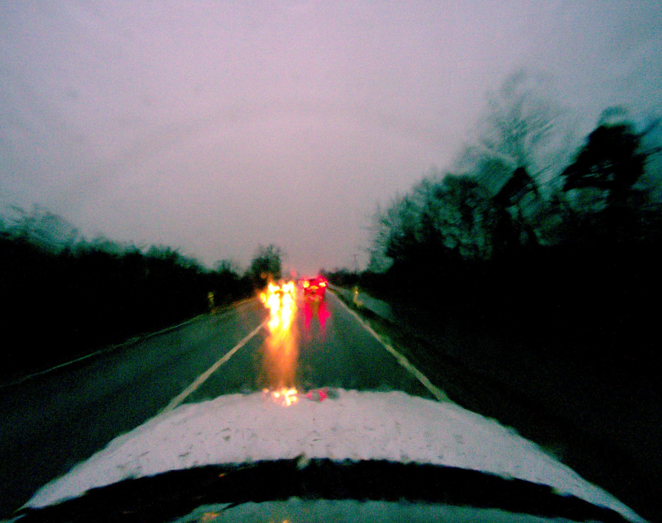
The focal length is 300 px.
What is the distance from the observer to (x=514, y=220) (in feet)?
59.8

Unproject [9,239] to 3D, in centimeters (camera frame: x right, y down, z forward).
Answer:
(-2099, -140, 1819)

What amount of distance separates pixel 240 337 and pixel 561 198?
1753 centimetres

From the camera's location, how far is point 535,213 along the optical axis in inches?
695

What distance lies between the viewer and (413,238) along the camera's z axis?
2544 centimetres

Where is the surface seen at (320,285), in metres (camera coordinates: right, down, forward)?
(-0.78, 1.74, 20.98)

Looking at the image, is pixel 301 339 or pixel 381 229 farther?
pixel 381 229

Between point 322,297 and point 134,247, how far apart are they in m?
29.8

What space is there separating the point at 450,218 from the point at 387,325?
14751 millimetres

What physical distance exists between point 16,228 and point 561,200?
106 ft

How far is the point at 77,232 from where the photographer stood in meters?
26.8

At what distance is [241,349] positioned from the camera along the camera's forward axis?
21.5ft

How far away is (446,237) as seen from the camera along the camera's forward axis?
22164mm

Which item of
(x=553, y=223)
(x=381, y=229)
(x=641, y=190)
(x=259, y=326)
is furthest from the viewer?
(x=381, y=229)

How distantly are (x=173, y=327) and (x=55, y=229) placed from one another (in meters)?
23.7

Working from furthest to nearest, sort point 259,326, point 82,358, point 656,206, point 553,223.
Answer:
point 656,206, point 553,223, point 259,326, point 82,358

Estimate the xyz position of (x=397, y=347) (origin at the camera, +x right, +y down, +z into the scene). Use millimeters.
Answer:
(1517, 1982, 6943)

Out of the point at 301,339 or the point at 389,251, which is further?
the point at 389,251

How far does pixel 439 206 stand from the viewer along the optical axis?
24.4 meters

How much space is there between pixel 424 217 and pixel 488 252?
5450mm

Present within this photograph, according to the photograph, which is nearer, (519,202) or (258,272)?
(519,202)

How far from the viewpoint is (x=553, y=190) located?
15.7 metres

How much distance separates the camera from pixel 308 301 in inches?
819
